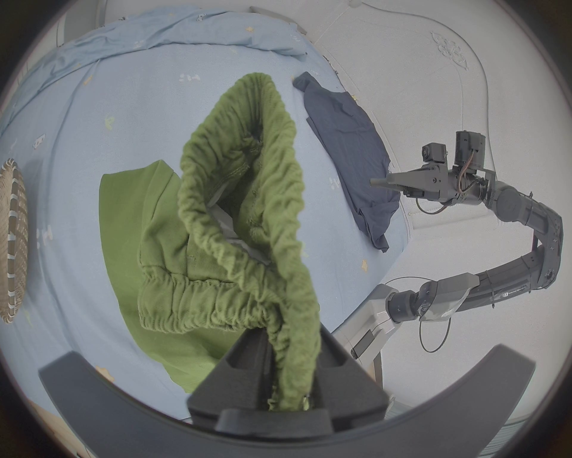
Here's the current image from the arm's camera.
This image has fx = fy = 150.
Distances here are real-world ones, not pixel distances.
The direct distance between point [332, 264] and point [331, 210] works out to 5 in.
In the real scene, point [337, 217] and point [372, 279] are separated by 9 in, point to point.
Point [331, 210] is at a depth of 14 in.
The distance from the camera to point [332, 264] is 13 in.
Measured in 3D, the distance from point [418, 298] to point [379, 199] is 13 in.
